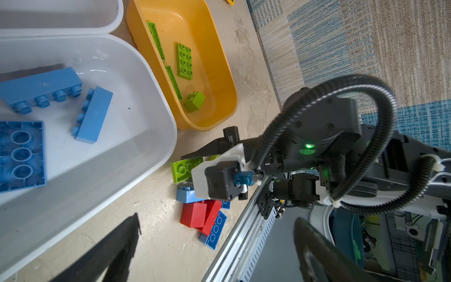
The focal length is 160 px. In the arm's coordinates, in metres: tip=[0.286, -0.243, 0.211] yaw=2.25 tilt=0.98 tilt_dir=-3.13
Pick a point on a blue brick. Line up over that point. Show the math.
Blue brick: at (91, 116)
Going straight down, the gripper lands at: (124, 198)
Offset right in the picture: about -0.056 m
Offset up in the picture: about 0.094 m
Picture right, in the arm's axes = (cos(yaw), sin(yaw)) = (cos(2.25), sin(2.25)) = (-0.628, 0.778)
Picture up, in the arm's axes = (-sin(yaw), cos(yaw)) = (-0.778, -0.628)
Move = offset right * picture right + offset up * picture up = -0.056 * (-0.628, 0.778) + 0.094 * (-0.778, -0.628) = (-0.038, -0.103) m
Goal = tip + move = (0.286, -0.243) + (-0.038, -0.103) = (0.248, -0.346) m
Distance to move = sqrt((-0.038)^2 + (-0.103)^2) = 0.110 m
Already lined up (within 0.02 m)? 0.110 >= 0.02, so no
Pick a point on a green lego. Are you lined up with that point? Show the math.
Green lego: at (182, 50)
Going straight down, the gripper lands at: (124, 198)
Offset right in the picture: about 0.068 m
Offset up in the picture: about 0.265 m
Picture right, in the arm's axes = (cos(yaw), sin(yaw)) = (cos(2.25), sin(2.25)) = (-0.628, 0.778)
Picture up, in the arm's axes = (-sin(yaw), cos(yaw)) = (-0.778, -0.628)
Move = offset right * picture right + offset up * picture up = 0.068 * (-0.628, 0.778) + 0.265 * (-0.778, -0.628) = (-0.249, -0.114) m
Goal = tip + move = (0.286, -0.243) + (-0.249, -0.114) = (0.037, -0.357) m
Distance to move = sqrt((-0.249)^2 + (-0.114)^2) = 0.274 m
Lined up (within 0.02 m)? 0.274 >= 0.02, so no
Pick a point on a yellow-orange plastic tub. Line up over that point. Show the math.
Yellow-orange plastic tub: at (182, 20)
Going straight down, the gripper lands at: (124, 198)
Offset right in the picture: about 0.065 m
Offset up in the picture: about 0.335 m
Picture right, in the arm's axes = (cos(yaw), sin(yaw)) = (cos(2.25), sin(2.25)) = (-0.628, 0.778)
Picture up, in the arm's axes = (-sin(yaw), cos(yaw)) = (-0.778, -0.628)
Move = offset right * picture right + offset up * picture up = 0.065 * (-0.628, 0.778) + 0.335 * (-0.778, -0.628) = (-0.301, -0.160) m
Goal = tip + move = (0.286, -0.243) + (-0.301, -0.160) = (-0.015, -0.403) m
Distance to move = sqrt((-0.301)^2 + (-0.160)^2) = 0.341 m
Already lined up (within 0.02 m)? 0.341 >= 0.02, so no
